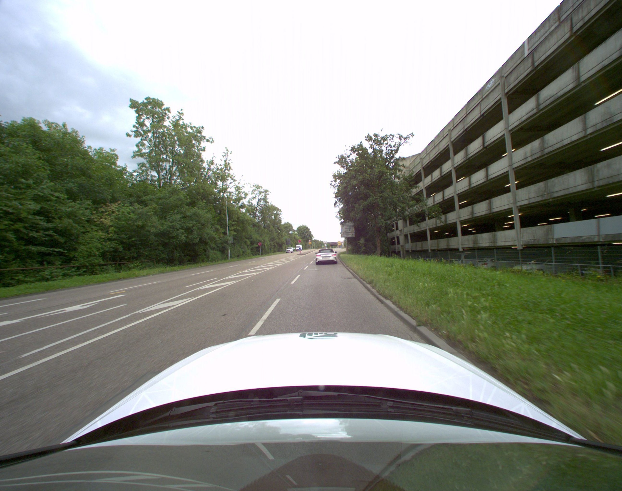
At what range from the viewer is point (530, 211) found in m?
20.2

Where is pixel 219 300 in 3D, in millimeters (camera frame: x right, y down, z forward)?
(-2881, 1658, 6976)

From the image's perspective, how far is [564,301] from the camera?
4.08 metres

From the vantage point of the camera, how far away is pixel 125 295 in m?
8.37

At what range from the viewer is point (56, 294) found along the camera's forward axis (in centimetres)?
988

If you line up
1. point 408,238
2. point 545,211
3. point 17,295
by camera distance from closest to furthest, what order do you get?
point 17,295
point 545,211
point 408,238

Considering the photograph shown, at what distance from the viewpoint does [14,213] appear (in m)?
11.8

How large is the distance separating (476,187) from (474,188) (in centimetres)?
40

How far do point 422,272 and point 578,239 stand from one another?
39.4ft

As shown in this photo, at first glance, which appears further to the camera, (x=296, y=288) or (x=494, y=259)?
(x=494, y=259)

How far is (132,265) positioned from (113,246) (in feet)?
6.78

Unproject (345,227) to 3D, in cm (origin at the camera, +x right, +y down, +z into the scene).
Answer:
(430, -227, 3279)

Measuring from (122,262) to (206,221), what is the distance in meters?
8.28

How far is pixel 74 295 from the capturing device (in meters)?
9.20

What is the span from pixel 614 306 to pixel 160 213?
2504 centimetres

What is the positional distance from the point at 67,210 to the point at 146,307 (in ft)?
39.7

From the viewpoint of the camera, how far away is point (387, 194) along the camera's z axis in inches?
911

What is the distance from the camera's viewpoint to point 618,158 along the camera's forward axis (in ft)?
37.2

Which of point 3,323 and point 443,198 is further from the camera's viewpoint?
point 443,198

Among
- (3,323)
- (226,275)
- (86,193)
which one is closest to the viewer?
(3,323)

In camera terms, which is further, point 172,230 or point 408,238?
point 408,238

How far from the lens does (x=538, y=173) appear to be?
19162mm

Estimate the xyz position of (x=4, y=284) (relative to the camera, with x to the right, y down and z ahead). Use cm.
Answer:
(-1402, 182, 1049)
